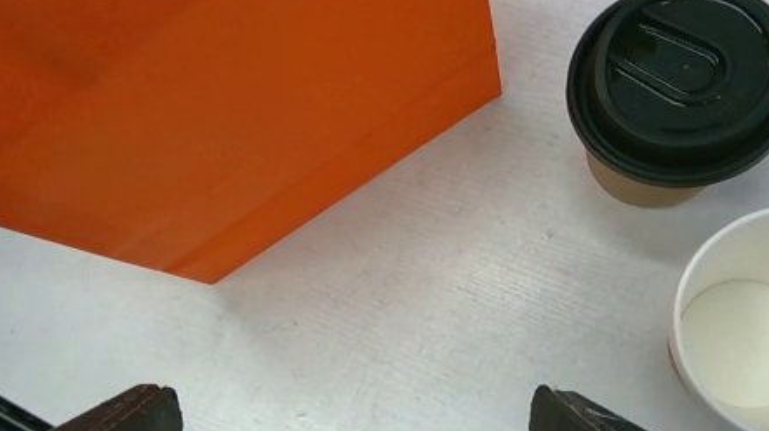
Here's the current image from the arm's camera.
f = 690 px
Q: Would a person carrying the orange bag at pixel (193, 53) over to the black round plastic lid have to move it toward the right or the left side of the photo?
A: Right
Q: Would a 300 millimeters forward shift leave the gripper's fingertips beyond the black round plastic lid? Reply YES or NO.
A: YES
